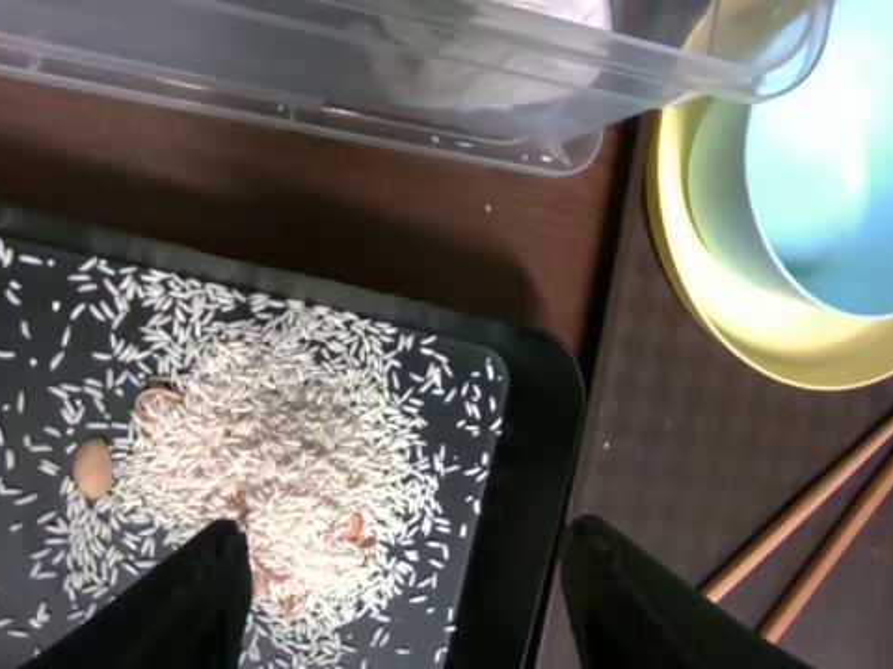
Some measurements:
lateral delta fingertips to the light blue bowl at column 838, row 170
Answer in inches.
7.9 in to the right
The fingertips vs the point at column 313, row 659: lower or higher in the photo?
Higher
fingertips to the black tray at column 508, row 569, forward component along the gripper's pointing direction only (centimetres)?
9.9 cm
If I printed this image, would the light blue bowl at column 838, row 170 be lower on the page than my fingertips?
No
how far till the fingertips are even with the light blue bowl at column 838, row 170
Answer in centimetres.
20.8 cm
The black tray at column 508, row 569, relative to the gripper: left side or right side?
Right
